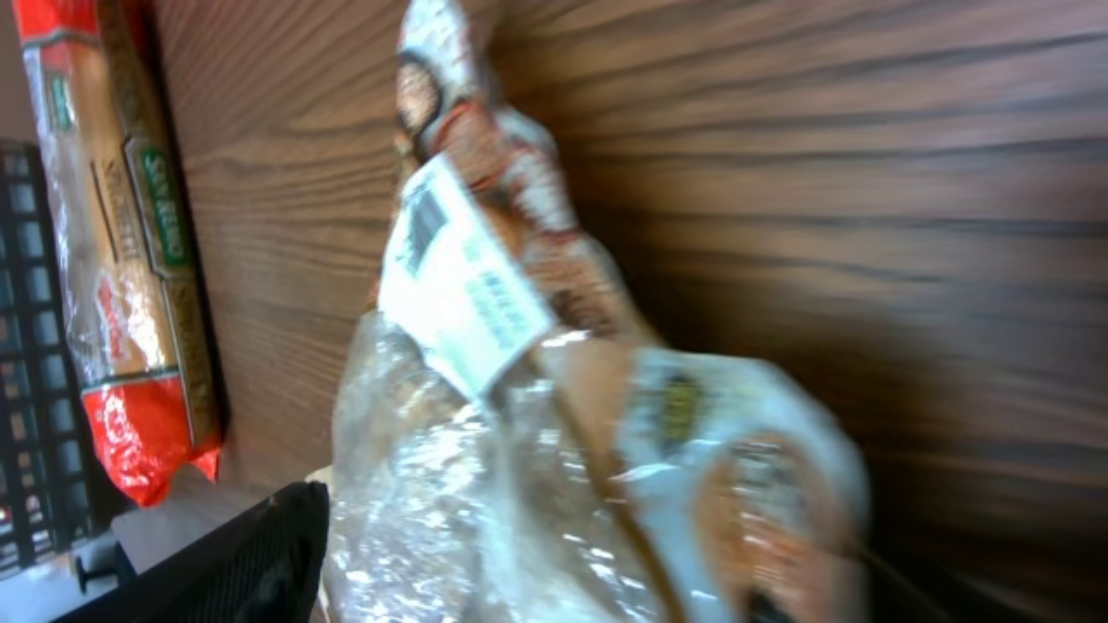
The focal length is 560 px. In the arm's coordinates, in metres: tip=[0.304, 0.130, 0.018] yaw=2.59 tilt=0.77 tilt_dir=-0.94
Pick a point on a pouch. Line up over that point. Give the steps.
Pouch: pixel (554, 416)
Spot straight below the gripper: (547, 515)
Gap right in the image ≈ 0.003 m
Gap up in the image ≈ 0.018 m
Image right, in the arm's axes = (cos(yaw), sin(yaw)) = (cos(2.59), sin(2.59)) = (-0.852, 0.524)
Image up, in the arm's axes = (-sin(yaw), cos(yaw)) = (-0.524, -0.852)
Move = gap right · image right + gap up · image up = 0.003 · (-0.852, 0.524) + 0.018 · (-0.524, -0.852) = (-0.012, -0.014) m
Target = tip + move = (0.304, 0.130) + (-0.012, -0.014) = (0.292, 0.116) m
Length of the move = √((-0.012)² + (-0.014)²) = 0.018 m
Already lined up (within 0.02 m)? 0.018 < 0.02, so yes
